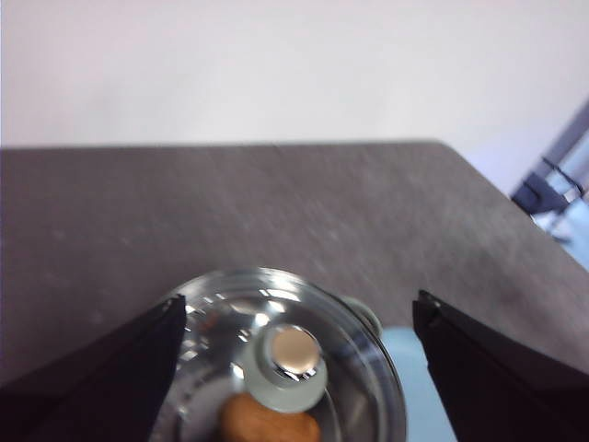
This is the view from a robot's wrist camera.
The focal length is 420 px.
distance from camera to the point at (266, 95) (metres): 0.82
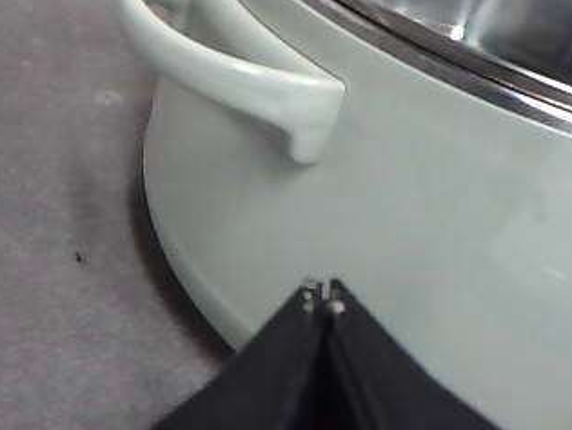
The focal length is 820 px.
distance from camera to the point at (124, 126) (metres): 0.37
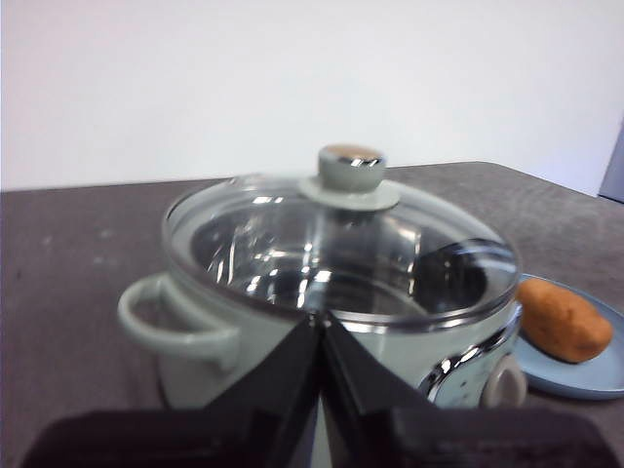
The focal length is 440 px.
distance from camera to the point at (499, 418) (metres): 0.06
